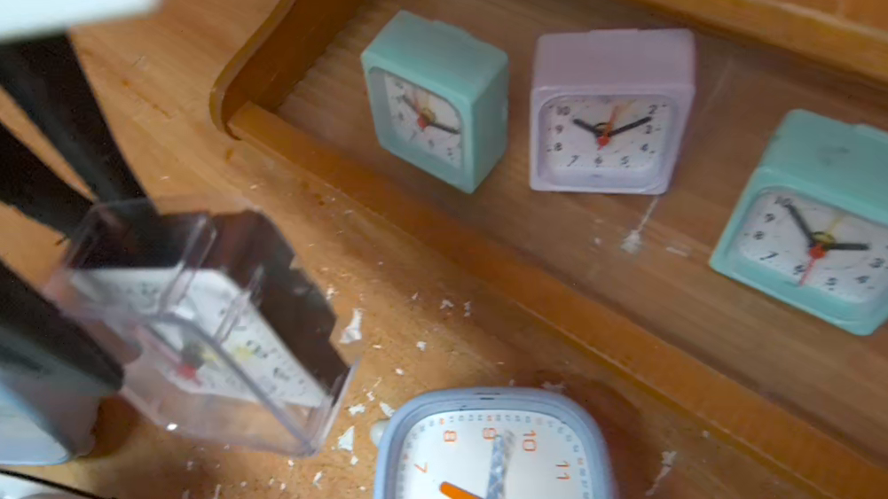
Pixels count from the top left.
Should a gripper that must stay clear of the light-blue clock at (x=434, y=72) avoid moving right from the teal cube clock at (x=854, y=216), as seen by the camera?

no

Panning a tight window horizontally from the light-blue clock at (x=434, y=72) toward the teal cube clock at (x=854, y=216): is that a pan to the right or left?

right

